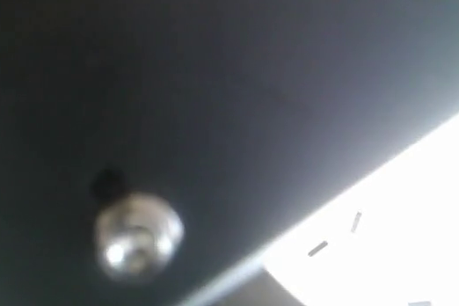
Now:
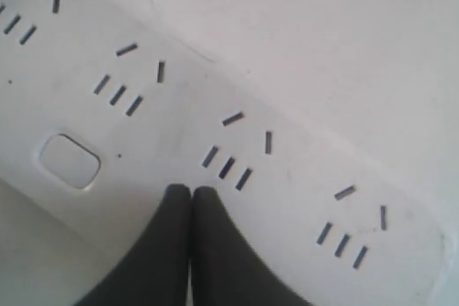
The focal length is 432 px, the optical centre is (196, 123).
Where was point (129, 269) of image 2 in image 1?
on the gripper
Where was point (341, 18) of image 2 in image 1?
out of view
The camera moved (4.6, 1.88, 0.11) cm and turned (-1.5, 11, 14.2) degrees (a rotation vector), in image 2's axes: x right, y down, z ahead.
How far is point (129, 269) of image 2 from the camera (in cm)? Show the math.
In image 1: it moves with the camera, so can't triangulate
Estimated depth ≈ 8.2 cm
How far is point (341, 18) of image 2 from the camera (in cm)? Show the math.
In image 1: out of view, so can't triangulate
Estimated depth ≈ 18.2 cm
